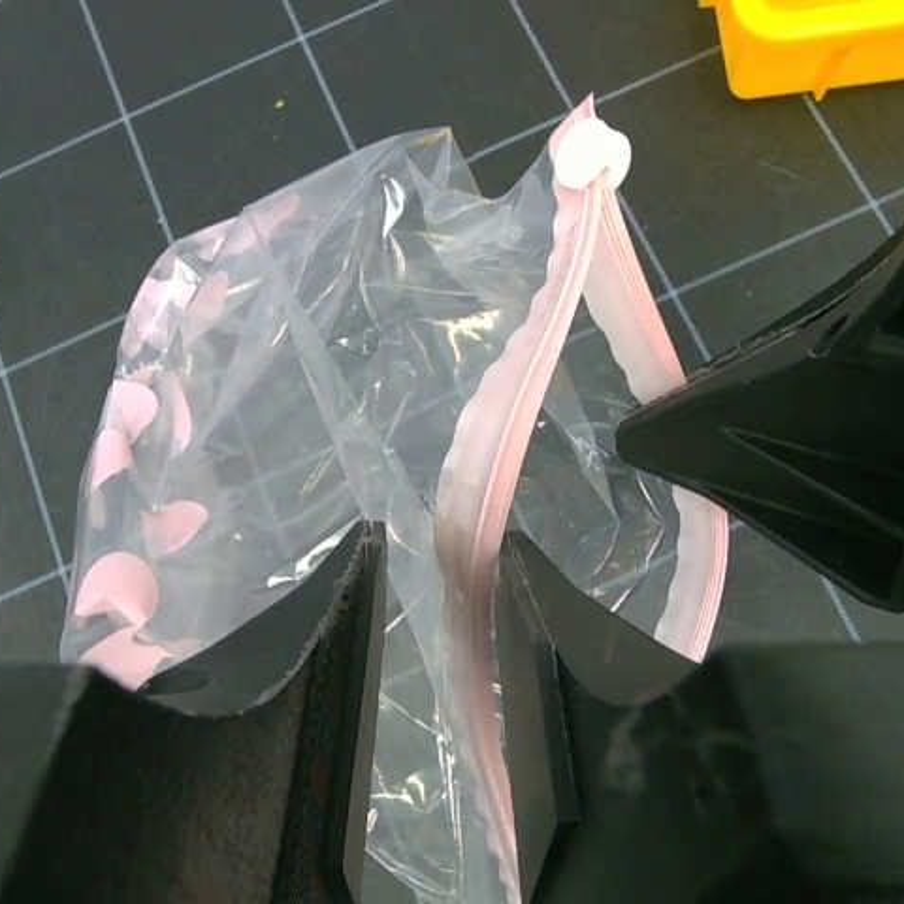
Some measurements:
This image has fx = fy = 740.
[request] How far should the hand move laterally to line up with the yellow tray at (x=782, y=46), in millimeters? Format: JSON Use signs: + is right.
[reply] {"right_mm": 140}
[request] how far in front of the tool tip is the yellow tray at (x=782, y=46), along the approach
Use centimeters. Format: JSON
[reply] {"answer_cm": 23.9}
